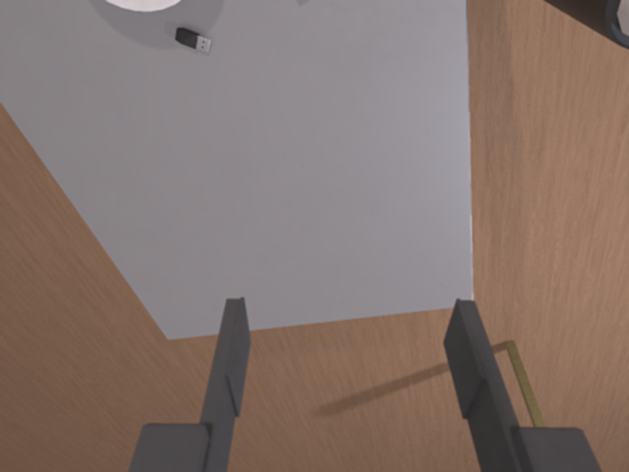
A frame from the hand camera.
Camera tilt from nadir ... 39°
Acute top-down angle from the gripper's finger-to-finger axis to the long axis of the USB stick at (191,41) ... 20°
